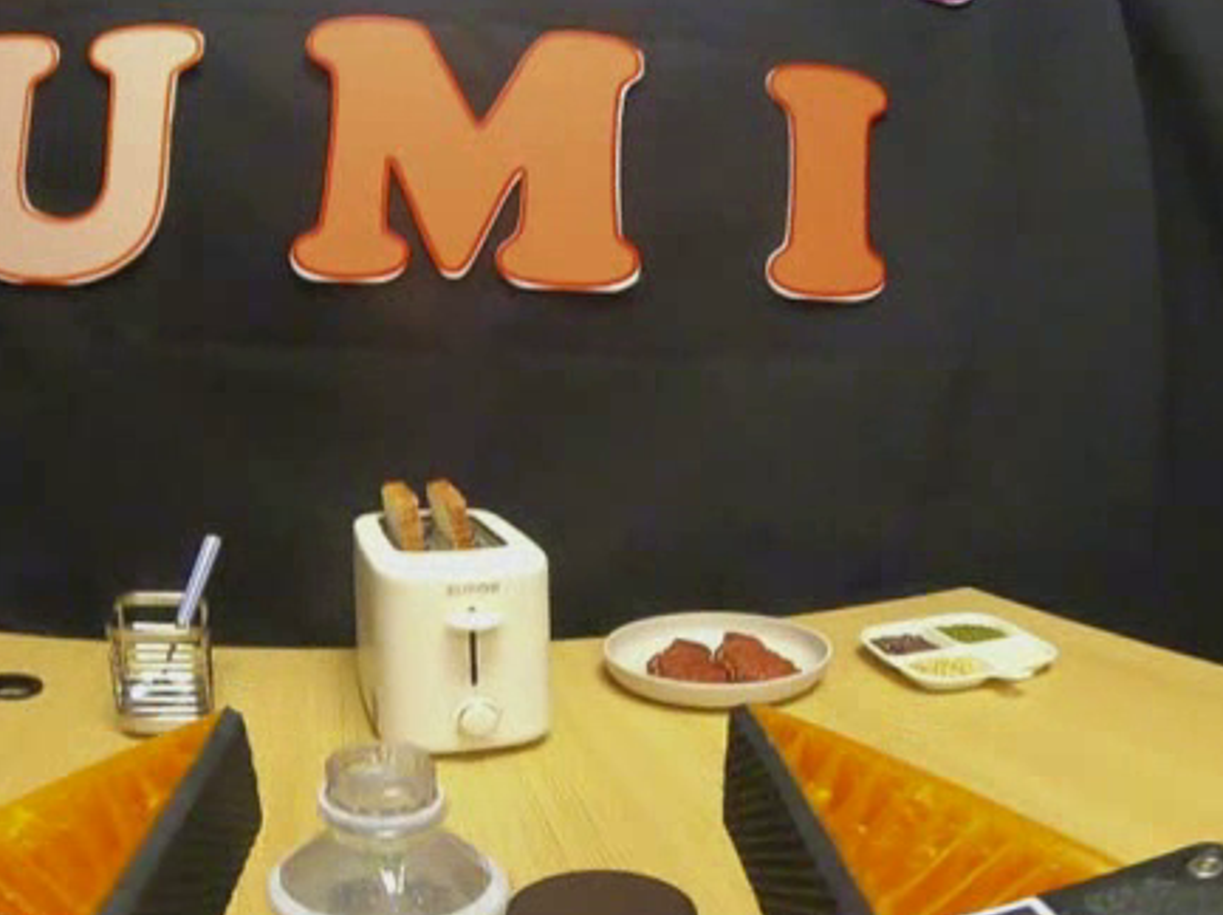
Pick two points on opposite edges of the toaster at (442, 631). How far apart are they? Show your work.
Physical size: about 12.4 cm
Opposite edges: (356, 635), (548, 627)
Size in the image = sqrt((548 - 356)^2 + (635 - 627)^2) = 192 px
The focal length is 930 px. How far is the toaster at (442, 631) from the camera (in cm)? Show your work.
Distance from the camera = focal length * physical size / size in the image = 930 * 12.4 / 192 = 60.1 cm
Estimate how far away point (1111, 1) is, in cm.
112.0
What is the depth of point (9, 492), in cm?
80.5
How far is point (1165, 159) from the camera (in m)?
1.077
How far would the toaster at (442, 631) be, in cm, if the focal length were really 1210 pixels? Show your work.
Distance from the camera = focal length * physical size / size in the image = 1210 * 12.4 / 192 = 78.1 cm
